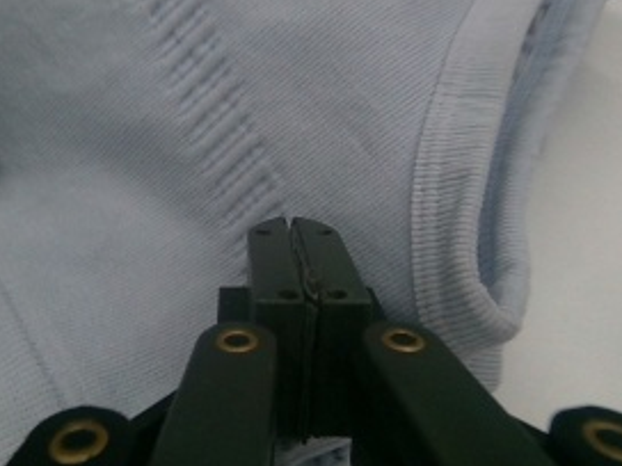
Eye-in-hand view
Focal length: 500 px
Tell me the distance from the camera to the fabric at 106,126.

93 millimetres

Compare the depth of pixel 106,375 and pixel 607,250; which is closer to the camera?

pixel 106,375

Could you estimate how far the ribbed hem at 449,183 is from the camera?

84 millimetres

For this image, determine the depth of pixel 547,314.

148 millimetres

